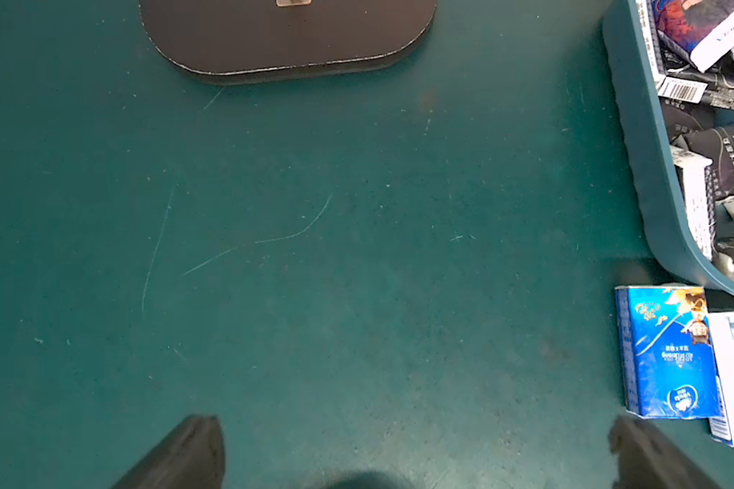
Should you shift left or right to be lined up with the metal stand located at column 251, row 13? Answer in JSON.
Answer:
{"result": "left"}
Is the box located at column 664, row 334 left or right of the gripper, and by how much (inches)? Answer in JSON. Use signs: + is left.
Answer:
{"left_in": -6.1}
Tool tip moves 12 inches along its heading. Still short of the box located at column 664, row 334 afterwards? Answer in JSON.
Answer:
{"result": false}
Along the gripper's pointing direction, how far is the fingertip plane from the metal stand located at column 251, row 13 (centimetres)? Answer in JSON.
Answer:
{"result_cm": 29.7}
